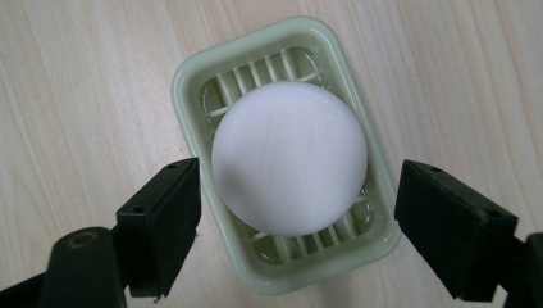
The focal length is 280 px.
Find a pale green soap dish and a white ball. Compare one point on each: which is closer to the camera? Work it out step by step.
Pale green soap dish: at (291, 51), depth ≈ 15.1 cm
White ball: at (288, 153), depth ≈ 11.1 cm
Compare the depths: 11.1 < 15.1
Closer: white ball
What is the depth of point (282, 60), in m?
0.15
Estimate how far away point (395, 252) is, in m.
0.16
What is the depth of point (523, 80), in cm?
15.9
